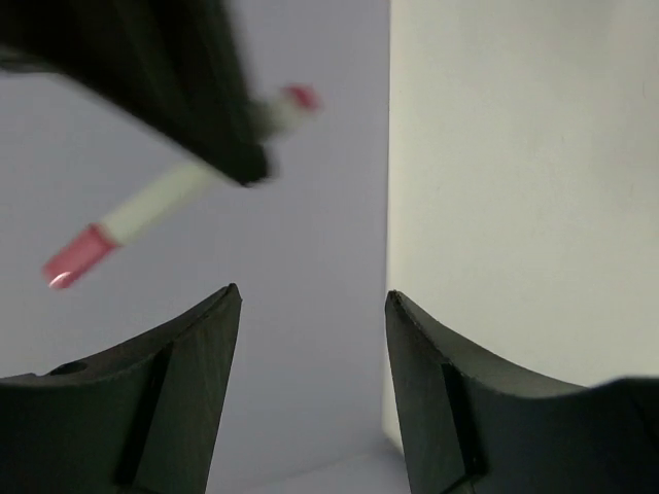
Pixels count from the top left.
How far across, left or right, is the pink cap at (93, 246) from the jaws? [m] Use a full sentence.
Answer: Compared with the fingertips, the pink cap at (93, 246) sits off to the side by 0.08 meters left.
